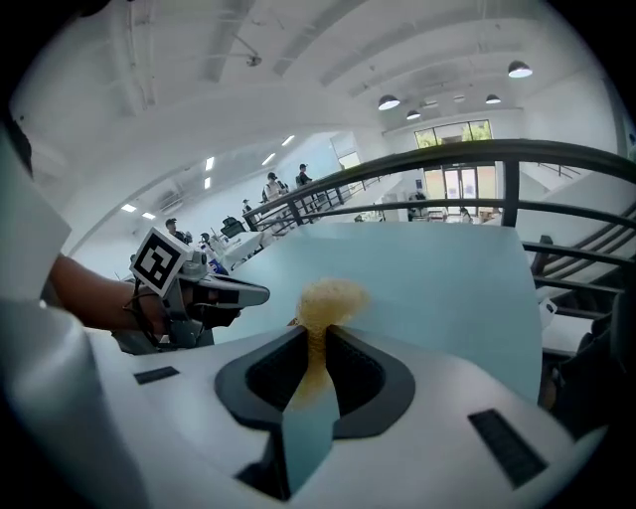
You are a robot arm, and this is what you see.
Can you tell me whether the surface at [377, 282] or the surface at [316, 366] is closer to the camera?
The surface at [316, 366].
Can you tell me whether the surface at [217, 126] or the surface at [416, 211] is closer to the camera?
The surface at [217, 126].
Can you tell me whether the surface at [384, 318] or the surface at [293, 309] is closer to the camera?
The surface at [384, 318].
Work out how far the surface at [371, 305] is from the camera's viewpoint.
12.9 inches.
